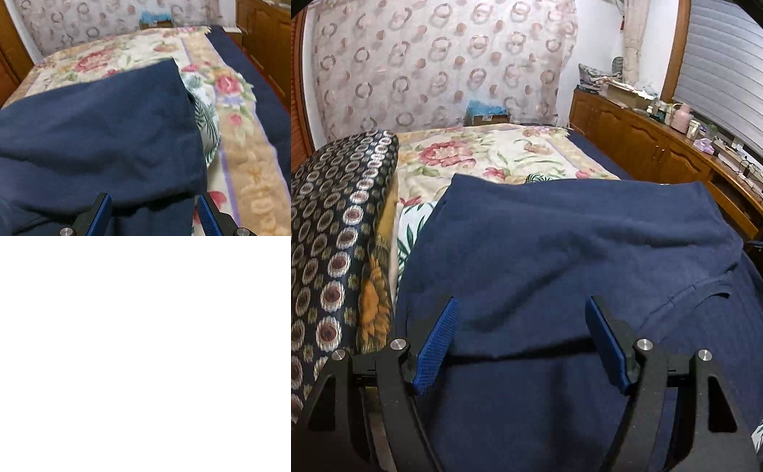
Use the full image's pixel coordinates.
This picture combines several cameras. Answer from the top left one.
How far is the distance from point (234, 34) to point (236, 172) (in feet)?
5.834

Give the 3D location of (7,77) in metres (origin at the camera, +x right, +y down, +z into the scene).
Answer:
(-0.969, -0.340, 1.015)

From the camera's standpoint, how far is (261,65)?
1385 millimetres

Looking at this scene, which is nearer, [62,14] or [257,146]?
[257,146]

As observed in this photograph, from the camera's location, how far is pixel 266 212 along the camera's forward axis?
11.34 inches

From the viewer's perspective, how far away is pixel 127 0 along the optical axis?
1641 millimetres

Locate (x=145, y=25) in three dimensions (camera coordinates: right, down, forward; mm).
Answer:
(-7, -927, 1653)

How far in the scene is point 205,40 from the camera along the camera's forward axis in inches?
40.32

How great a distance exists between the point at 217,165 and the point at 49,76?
1124 mm

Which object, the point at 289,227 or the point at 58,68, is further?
the point at 58,68

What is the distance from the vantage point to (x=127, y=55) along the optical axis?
1.028 m

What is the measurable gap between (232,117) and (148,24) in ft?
4.818

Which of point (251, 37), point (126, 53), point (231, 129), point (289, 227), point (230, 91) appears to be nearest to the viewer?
point (289, 227)

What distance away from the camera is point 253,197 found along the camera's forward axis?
32.2 cm

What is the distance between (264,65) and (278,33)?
373mm

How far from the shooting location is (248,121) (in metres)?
0.501

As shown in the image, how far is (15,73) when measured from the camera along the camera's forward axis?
1.105m
